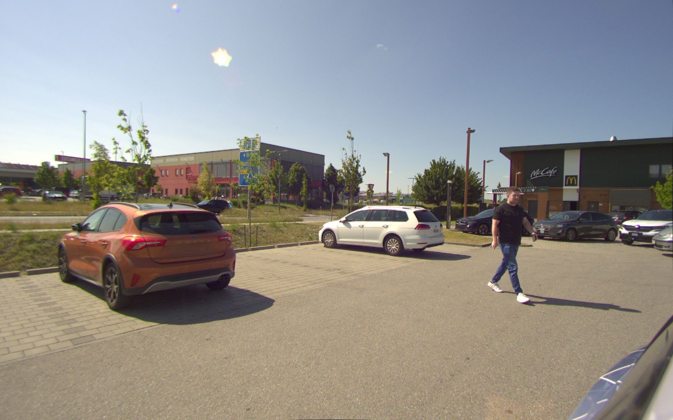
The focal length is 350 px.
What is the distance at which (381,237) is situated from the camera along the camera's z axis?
35.7 feet

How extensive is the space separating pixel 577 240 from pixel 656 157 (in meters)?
35.0

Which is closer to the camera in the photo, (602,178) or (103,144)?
(103,144)

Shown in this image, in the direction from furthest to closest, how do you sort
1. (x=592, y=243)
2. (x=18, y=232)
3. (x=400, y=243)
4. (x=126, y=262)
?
(x=592, y=243) > (x=18, y=232) > (x=400, y=243) > (x=126, y=262)

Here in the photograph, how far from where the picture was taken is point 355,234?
1152 centimetres

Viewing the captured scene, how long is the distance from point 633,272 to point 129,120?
15.7 meters

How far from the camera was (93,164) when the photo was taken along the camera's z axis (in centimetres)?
3144

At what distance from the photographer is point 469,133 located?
20.9m

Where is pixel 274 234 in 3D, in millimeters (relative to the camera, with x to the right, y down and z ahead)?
(-3420, 1652, 20818)

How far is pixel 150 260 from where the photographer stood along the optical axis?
4757mm

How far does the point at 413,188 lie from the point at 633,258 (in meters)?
28.5

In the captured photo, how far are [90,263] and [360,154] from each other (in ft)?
61.8

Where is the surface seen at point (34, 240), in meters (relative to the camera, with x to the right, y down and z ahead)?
(-11.18, 1.24, 13.10)

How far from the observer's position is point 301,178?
61.5m

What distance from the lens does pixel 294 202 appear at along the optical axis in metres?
69.8

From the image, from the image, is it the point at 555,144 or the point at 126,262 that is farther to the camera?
the point at 555,144

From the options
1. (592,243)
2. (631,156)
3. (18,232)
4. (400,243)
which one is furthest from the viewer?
(631,156)

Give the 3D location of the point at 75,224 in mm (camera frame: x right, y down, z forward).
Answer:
(-4571, 314, 6195)

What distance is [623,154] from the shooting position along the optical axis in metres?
41.2

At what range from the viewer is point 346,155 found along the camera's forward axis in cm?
2339

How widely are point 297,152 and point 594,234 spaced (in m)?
62.4

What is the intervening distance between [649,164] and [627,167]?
1.95m

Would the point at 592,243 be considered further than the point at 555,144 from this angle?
No
